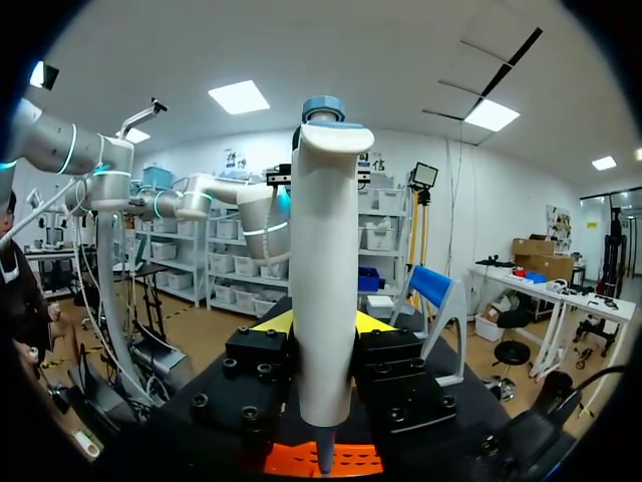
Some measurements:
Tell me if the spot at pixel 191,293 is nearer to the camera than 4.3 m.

yes

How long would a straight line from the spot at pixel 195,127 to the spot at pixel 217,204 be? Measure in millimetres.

That's roughly 1474 mm.

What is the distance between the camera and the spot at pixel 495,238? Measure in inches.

Somewhere near 97.4 in.

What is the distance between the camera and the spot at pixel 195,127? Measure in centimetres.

Roughly 253.5 cm.

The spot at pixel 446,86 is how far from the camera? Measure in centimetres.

The depth is 148.4 cm.

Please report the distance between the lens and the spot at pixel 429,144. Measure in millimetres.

2604 mm, roughly.

